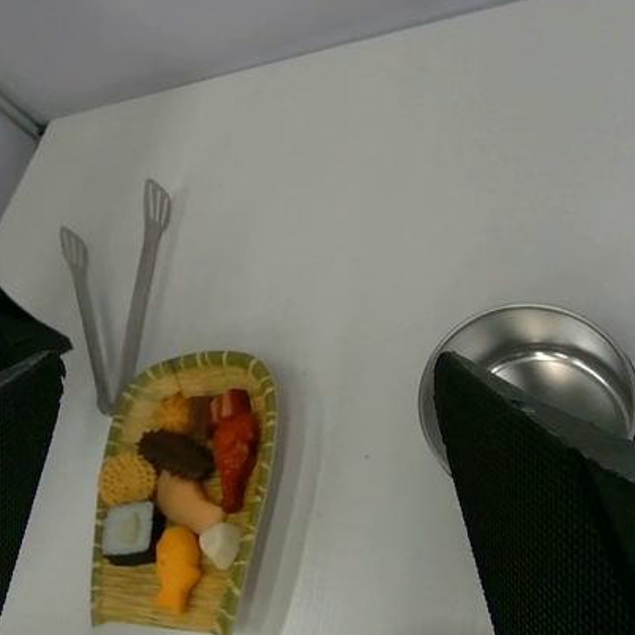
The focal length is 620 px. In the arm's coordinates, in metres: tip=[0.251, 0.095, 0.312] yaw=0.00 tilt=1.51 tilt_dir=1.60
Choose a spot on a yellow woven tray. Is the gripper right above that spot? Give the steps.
Yellow woven tray: at (123, 593)
Where the gripper would land: (509, 572)
Offset right in the image ≈ -0.274 m
Offset up in the image ≈ 0.008 m, ignoring height (the point only appears below the landing spot because of the viewpoint)
Image right, in the arm's axes = (cos(yaw), sin(yaw)) = (cos(0.00), sin(0.00)) = (1.000, 0.000)
Image up, in the arm's axes = (-sin(yaw), cos(yaw)) = (0.000, 1.000)
Move = offset right × image right + offset up × image up = -0.274 × (1.000, 0.000) + 0.008 × (0.000, 1.000) = (-0.274, 0.008) m
New position = tip + move = (0.251, 0.095) + (-0.274, 0.008) = (-0.023, 0.103) m
Distance to move = √((-0.274)² + 0.008²) = 0.274 m
Lined up (within 0.02 m)? 0.274 ≥ 0.02, so no
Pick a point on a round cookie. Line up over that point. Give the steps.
Round cookie: at (127, 479)
Where the gripper would land: (509, 572)
Offset right in the image ≈ -0.277 m
Offset up in the image ≈ 0.092 m
Image right, in the arm's axes = (cos(yaw), sin(yaw)) = (cos(0.00), sin(0.00)) = (1.000, 0.000)
Image up, in the arm's axes = (-sin(yaw), cos(yaw)) = (0.000, 1.000)
Move = offset right × image right + offset up × image up = -0.277 × (1.000, 0.000) + 0.092 × (0.000, 1.000) = (-0.277, 0.092) m
New position = tip + move = (0.251, 0.095) + (-0.277, 0.092) = (-0.026, 0.187) m
Distance to move = √((-0.277)² + 0.092²) = 0.292 m
Already lined up (within 0.02 m)? 0.292 ≥ 0.02, so no
